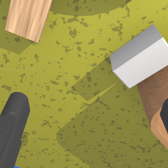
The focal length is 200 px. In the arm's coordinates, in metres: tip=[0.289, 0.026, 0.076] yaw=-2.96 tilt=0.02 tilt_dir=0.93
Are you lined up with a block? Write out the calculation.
Block: pixel (142, 57)
Going straight down, the gripper lands at: (93, 39)
Offset right in the image: about 0.049 m
Offset up in the image: about 0.000 m
Image right, in the arm's axes = (cos(yaw), sin(yaw)) = (cos(-2.96), sin(-2.96)) = (-0.984, -0.181)
Image up, in the arm's axes = (-sin(yaw), cos(yaw)) = (0.181, -0.984)
Move = offset right * image right + offset up * image up = 0.049 * (-0.984, -0.181) + 0.000 * (0.181, -0.984) = (-0.048, -0.009) m
Goal = tip + move = (0.289, 0.026) + (-0.048, -0.009) = (0.241, 0.017) m
Length of the move = sqrt((-0.048)^2 + (-0.009)^2) = 0.049 m
Lined up (within 0.02 m)? 0.049 >= 0.02, so no
